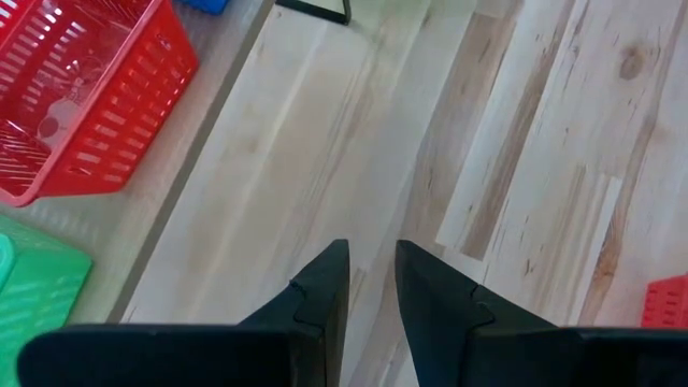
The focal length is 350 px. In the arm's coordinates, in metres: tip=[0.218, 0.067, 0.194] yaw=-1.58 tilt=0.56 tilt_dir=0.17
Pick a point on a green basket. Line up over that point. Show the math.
Green basket: at (44, 267)
Spot straight below the gripper: (385, 263)
Gap right in the image ≈ -0.147 m
Gap up in the image ≈ -0.003 m
Image right, in the arm's axes = (cos(yaw), sin(yaw)) = (cos(-1.58), sin(-1.58)) = (-0.009, -1.000)
Image up, in the arm's axes = (-sin(yaw), cos(yaw)) = (1.000, -0.009)
Move = gap right · image right + gap up · image up = -0.147 · (-0.009, -1.000) + (-0.003) · (1.000, -0.009) = (-0.002, 0.147) m
Target = tip + move = (0.218, 0.067) + (-0.002, 0.147) = (0.216, 0.214) m
Length of the move = √((-0.002)² + 0.147²) = 0.147 m
Lined up before moving (within 0.02 m)? 0.147 ≥ 0.02, so no
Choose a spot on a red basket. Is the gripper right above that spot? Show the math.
Red basket: at (125, 80)
Spot straight below the gripper: (385, 263)
Gap right in the image ≈ -0.110 m
Gap up in the image ≈ 0.077 m
Image right, in the arm's axes = (cos(yaw), sin(yaw)) = (cos(-1.58), sin(-1.58)) = (-0.009, -1.000)
Image up, in the arm's axes = (-sin(yaw), cos(yaw)) = (1.000, -0.009)
Move = gap right · image right + gap up · image up = -0.110 · (-0.009, -1.000) + 0.077 · (1.000, -0.009) = (0.078, 0.109) m
Target = tip + move = (0.218, 0.067) + (0.078, 0.109) = (0.296, 0.176) m
Length of the move = √(0.078² + 0.109²) = 0.134 m
Lined up (within 0.02 m)? 0.134 ≥ 0.02, so no
